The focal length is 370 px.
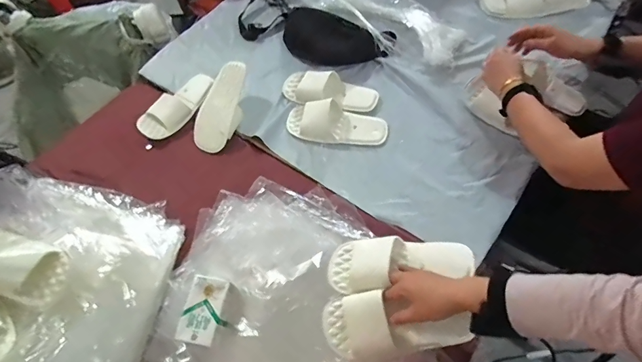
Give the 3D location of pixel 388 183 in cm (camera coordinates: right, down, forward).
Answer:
(14.0, 0.6, 77.4)

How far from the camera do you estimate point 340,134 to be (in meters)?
0.829

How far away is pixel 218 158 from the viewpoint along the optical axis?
32.84 inches

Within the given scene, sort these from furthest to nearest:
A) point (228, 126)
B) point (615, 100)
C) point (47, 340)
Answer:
point (615, 100) → point (228, 126) → point (47, 340)

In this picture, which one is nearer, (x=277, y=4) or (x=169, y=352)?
(x=169, y=352)

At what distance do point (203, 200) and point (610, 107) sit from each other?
100.9 centimetres

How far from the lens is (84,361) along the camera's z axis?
59.7 cm

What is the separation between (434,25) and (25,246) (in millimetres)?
976

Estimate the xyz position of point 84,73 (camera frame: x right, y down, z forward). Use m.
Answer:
(-0.734, -0.335, 1.162)

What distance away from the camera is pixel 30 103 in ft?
3.893

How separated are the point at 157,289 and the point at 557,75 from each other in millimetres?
979

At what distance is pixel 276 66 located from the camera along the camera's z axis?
3.084 ft

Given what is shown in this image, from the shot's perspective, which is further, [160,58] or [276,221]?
[160,58]

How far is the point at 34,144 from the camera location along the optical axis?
3.966ft

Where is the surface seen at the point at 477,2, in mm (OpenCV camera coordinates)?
(409, -466, 980)

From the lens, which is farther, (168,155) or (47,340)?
(168,155)

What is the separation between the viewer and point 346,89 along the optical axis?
88.7 centimetres

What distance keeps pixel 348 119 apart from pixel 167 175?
0.419m

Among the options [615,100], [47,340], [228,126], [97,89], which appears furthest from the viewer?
[97,89]

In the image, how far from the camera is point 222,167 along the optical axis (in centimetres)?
82.3

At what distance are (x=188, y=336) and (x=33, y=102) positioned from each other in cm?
103.3

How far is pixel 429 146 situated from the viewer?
31.93 inches

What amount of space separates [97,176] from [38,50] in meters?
0.614
